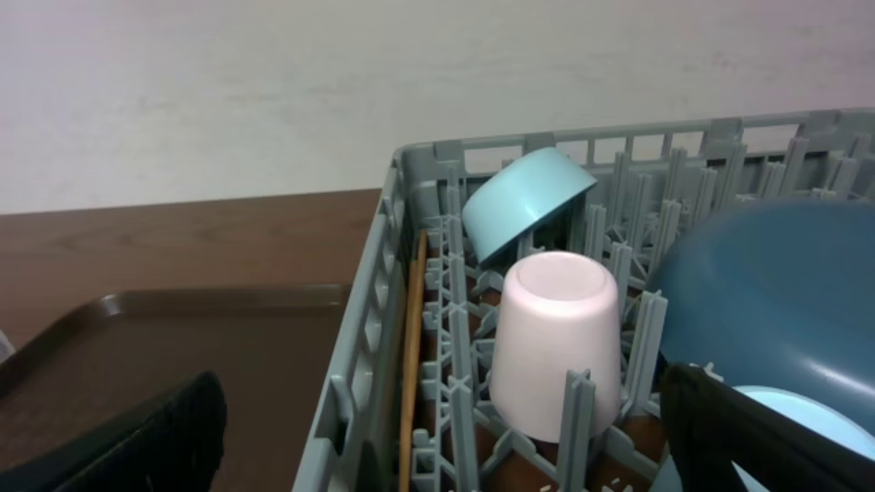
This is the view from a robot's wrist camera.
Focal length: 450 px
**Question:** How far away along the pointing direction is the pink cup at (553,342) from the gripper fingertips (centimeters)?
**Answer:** Approximately 10.4 cm.

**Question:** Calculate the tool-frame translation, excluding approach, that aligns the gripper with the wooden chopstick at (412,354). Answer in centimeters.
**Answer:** Go 1.6 cm to the left and 12.5 cm down.

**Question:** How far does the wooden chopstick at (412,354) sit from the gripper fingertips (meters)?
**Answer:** My estimate: 0.215 m.

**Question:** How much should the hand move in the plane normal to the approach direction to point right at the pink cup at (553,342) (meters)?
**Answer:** To center the pink cup at (553,342) on the tool axis, the gripper moves 0.057 m to the right and 0.061 m down.

